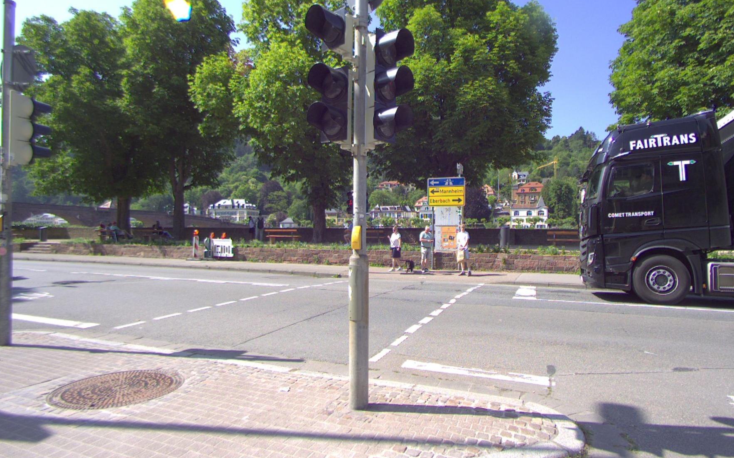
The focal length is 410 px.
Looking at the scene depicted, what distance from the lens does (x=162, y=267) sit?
1585 cm

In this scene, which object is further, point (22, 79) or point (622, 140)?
point (622, 140)

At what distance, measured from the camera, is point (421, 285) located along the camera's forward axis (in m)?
11.1

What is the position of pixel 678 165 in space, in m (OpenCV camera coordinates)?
(6.55, -1.29, 8.35)

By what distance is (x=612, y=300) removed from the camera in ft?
27.4

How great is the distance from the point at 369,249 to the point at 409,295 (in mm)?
8741

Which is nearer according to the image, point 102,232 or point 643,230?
point 643,230

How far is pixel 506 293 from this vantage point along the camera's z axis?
9.61 m

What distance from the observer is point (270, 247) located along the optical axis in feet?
64.3

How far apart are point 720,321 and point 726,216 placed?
133 inches

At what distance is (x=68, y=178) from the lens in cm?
2977

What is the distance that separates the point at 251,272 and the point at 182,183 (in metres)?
18.8

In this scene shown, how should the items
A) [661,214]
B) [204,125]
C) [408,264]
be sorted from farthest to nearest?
[204,125]
[408,264]
[661,214]

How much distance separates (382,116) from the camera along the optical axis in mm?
3096

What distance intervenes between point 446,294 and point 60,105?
25.1 meters

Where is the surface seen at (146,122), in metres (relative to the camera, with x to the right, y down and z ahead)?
(-13.03, -6.05, 24.61)

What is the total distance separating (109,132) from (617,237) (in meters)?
31.2

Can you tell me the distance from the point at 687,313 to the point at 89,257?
76.3ft

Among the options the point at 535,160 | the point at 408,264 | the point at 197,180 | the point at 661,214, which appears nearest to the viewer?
the point at 661,214

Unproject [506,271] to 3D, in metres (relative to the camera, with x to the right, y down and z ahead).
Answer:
(4.99, 1.46, 14.44)

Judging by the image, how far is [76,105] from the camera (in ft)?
78.0

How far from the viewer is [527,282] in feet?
39.9

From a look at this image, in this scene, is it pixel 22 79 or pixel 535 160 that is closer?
pixel 22 79
